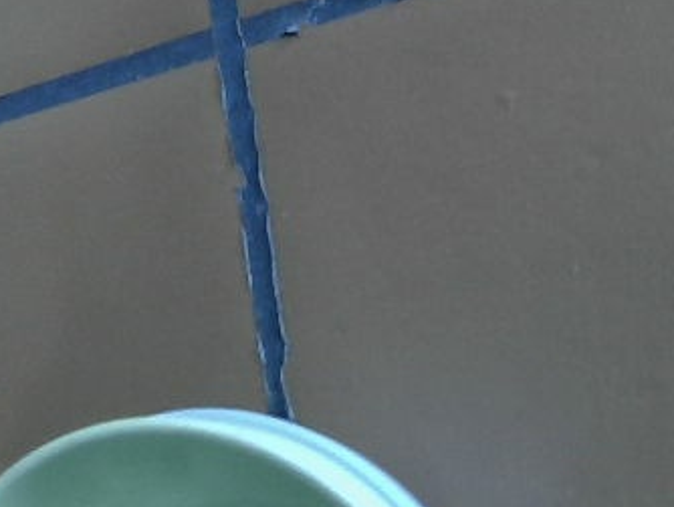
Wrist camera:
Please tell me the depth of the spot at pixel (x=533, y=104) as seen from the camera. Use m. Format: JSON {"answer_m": 0.259}
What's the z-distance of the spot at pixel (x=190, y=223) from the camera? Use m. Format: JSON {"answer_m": 0.293}
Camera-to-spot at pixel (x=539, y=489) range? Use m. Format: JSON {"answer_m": 0.254}
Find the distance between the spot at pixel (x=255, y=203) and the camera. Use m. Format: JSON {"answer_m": 0.287}
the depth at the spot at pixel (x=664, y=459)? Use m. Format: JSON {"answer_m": 0.244}
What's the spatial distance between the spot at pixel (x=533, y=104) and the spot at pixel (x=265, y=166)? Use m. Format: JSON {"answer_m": 0.083}
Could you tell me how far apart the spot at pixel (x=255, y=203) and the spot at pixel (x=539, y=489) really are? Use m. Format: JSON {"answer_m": 0.115}
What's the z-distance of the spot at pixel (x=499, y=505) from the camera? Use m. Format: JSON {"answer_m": 0.258}
